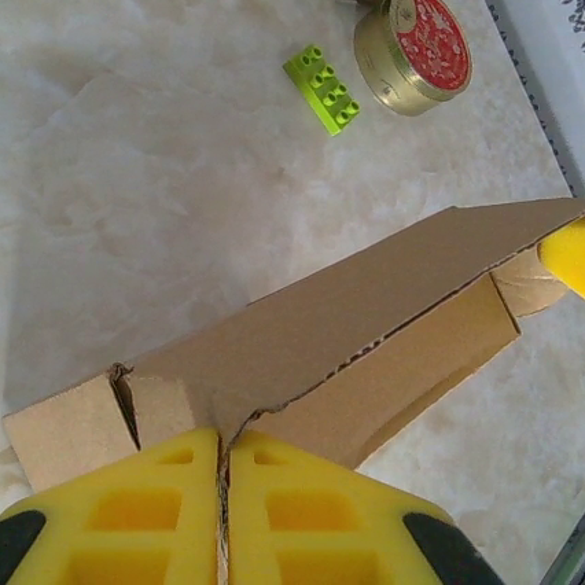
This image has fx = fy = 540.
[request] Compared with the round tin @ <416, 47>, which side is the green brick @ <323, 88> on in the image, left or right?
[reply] Left
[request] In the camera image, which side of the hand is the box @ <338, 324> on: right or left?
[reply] Right
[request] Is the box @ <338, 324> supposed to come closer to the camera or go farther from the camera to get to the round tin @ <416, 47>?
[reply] Farther
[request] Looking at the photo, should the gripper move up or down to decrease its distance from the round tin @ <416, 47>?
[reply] Up
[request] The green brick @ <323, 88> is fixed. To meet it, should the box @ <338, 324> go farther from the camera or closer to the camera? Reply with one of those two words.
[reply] Farther
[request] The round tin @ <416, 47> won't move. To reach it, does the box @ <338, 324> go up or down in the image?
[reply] Up
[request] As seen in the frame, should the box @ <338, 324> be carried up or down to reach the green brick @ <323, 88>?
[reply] Up
